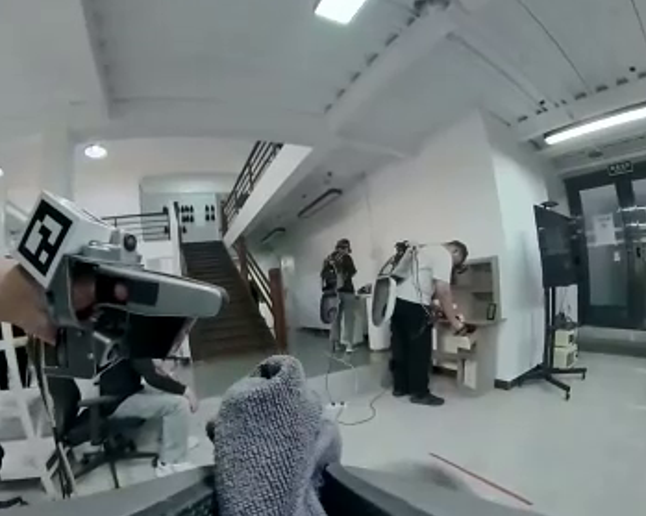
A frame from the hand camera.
(1) How far away from the viewer does the surface at (x=356, y=117) sit, in centimetres? Digits only.
Solution: 279
(2) Check which of the surface at (x=347, y=367) and the surface at (x=115, y=98) is farther from the camera.
Solution: surface at (x=347, y=367)
(3) When you look at this photo, can you tell me which of the two, the surface at (x=458, y=121) or the surface at (x=84, y=466), is positioned farther away from the camera that took it?
Solution: surface at (x=458, y=121)
